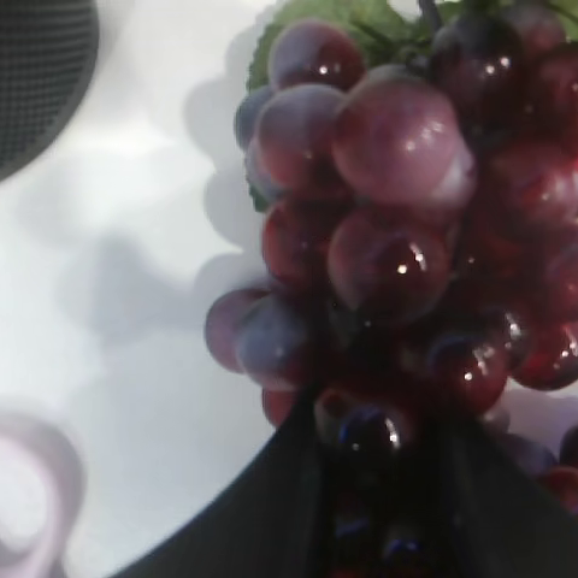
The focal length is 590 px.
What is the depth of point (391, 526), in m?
0.09
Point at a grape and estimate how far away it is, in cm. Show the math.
Location: (312, 51)
Opposite edges: (270, 54), (360, 54)
Size in the image = 360 - 270 = 90 px
Actual size ≈ 1.7 cm
Distance = focal length * actual size / size in the image = 590 * 1.7 / 90 = 11.1 cm
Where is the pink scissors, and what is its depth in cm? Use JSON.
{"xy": [34, 442], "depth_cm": 12.0}
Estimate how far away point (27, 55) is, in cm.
10.1
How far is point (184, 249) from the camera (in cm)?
13.1
